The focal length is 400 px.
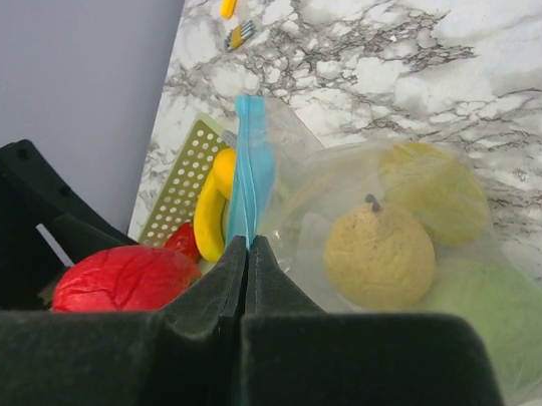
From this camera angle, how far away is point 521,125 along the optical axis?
319mm

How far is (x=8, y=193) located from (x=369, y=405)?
254mm

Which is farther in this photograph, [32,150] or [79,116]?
[79,116]

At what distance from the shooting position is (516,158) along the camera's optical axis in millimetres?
318

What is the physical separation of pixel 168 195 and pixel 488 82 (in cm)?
39.7

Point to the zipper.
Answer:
[253,165]

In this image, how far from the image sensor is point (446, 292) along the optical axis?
26.4 cm

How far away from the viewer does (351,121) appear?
43.3 centimetres

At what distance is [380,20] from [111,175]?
561 millimetres

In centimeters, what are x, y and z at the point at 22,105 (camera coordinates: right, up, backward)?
(-40.7, 15.9, -63.1)

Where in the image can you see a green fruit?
[491, 327]

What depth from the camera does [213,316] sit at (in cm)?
7.8

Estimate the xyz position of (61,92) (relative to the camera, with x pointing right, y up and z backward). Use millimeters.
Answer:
(-360, 190, -666)

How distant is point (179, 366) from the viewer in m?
0.045

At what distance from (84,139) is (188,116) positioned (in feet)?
0.683

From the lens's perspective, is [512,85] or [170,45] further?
[170,45]

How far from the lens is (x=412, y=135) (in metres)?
0.382

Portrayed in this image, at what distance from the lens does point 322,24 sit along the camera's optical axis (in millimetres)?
480

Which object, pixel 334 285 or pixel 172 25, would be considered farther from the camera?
pixel 172 25
